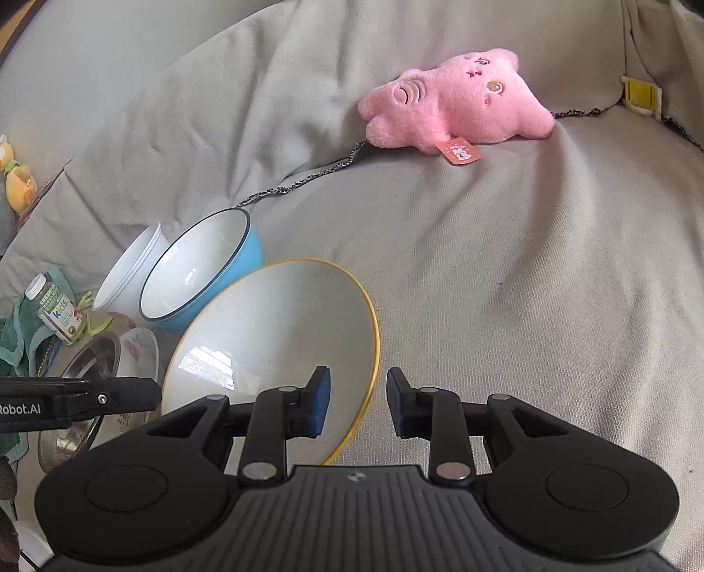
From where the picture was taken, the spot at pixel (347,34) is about 35.3 cm away.
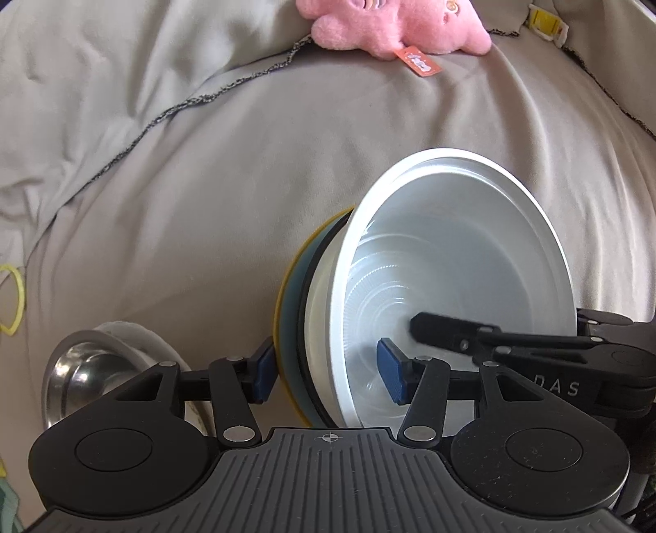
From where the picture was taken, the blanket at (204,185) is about 27.3 cm away.
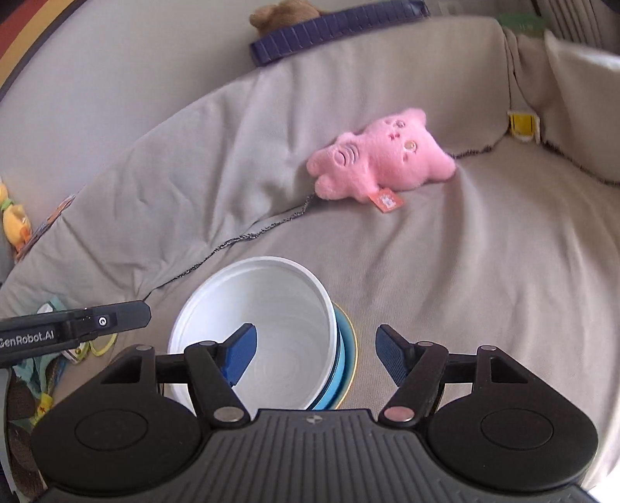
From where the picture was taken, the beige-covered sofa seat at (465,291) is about 28.3 cm away.
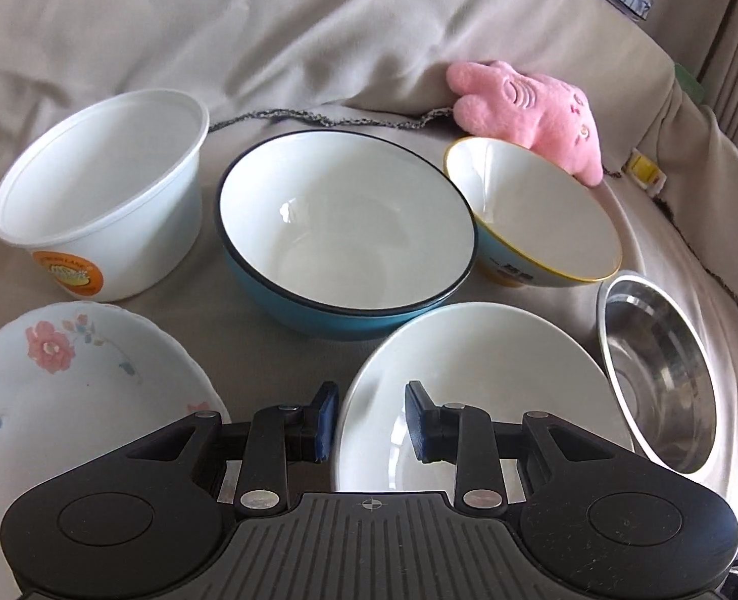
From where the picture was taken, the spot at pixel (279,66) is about 32.6 cm away.
